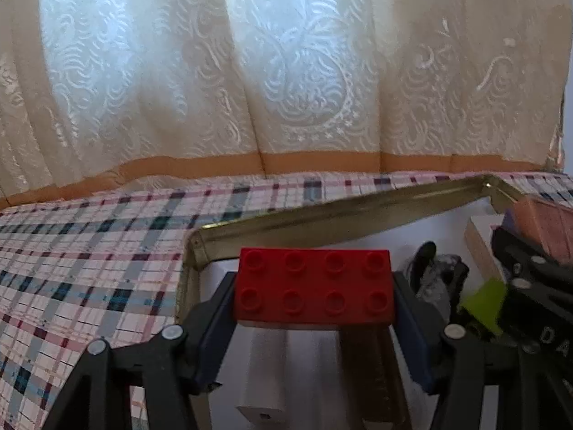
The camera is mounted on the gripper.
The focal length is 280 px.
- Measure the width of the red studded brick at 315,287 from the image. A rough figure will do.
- approximately 3 cm
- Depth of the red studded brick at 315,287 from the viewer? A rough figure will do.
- approximately 10 cm
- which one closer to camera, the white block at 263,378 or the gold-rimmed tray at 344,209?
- the white block
